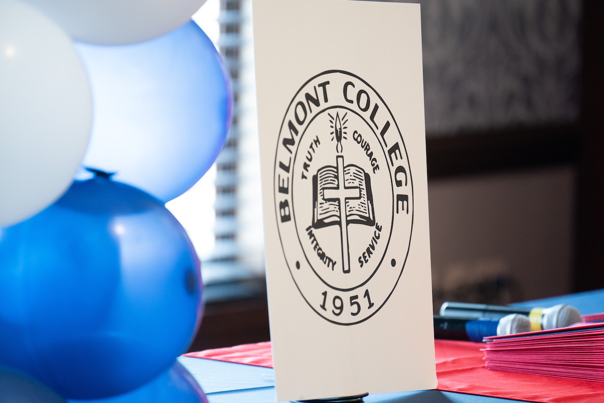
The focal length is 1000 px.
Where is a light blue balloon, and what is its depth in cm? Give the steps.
Pixel: (157, 111)
Edge pixels: (144, 189), (173, 30)
Apparent size = √((173 - 144)² + (189 - 30)²) = 162 px
True size ≈ 20.0 cm
Depth = focal length × true size / apparent size = 1000 × 20.0 / 162 = 123.5 cm
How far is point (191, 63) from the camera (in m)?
1.27
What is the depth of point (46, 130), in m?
1.06
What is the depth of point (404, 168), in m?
1.12
